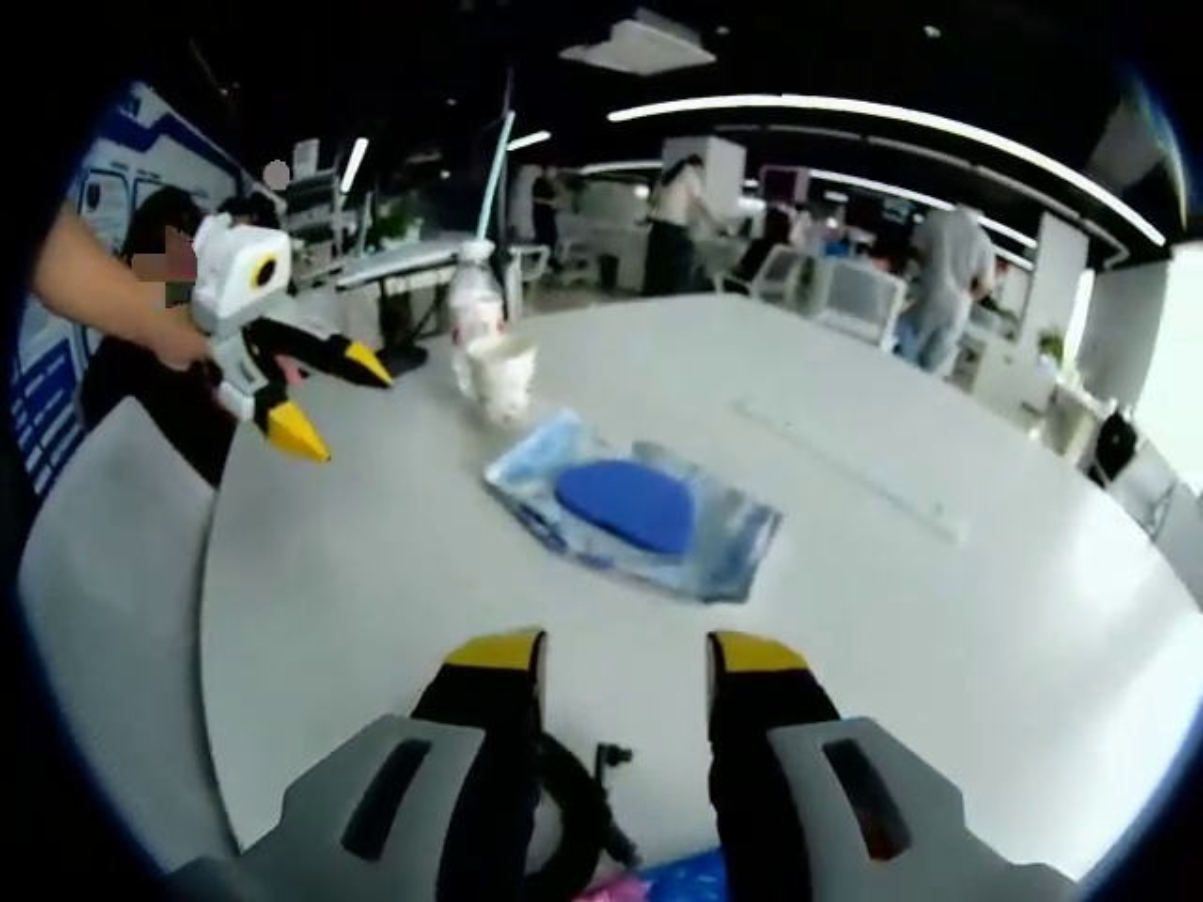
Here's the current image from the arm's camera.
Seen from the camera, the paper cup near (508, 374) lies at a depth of 13.1 in.
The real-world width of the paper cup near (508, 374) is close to 2.1 in.
